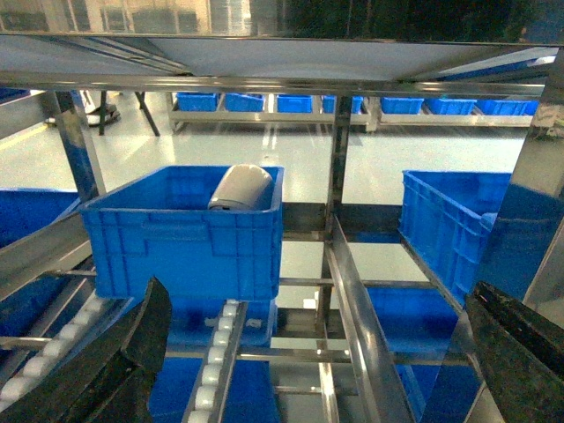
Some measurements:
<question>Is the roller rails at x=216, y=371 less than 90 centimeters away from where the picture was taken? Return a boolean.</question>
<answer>true</answer>
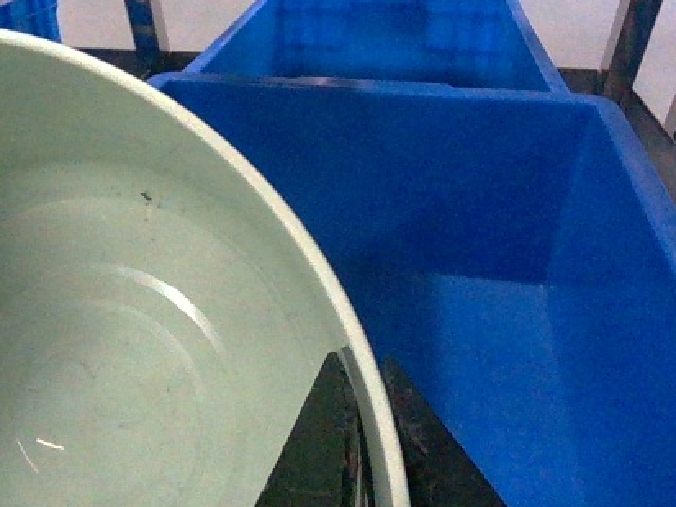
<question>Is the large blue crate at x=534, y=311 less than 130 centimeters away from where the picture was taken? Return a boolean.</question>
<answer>true</answer>
